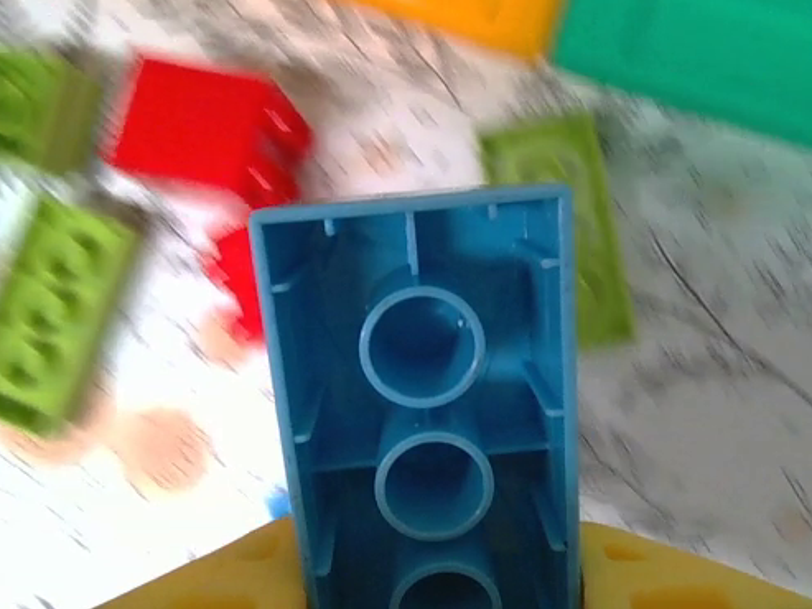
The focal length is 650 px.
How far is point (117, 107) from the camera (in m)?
0.198
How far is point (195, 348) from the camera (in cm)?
18.8
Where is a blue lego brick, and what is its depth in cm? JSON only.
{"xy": [420, 313], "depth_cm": 8.3}
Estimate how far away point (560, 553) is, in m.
0.077
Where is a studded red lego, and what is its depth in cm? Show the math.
Position in the image: (200, 127)
Edge pixels: (126, 111), (307, 154)
Span in the image = √((307 - 126)² + (154 - 111)²) = 186 px
True span ≈ 4.7 cm
Distance = focal length × true span / span in the image = 650 × 4.7 / 186 = 16.4 cm
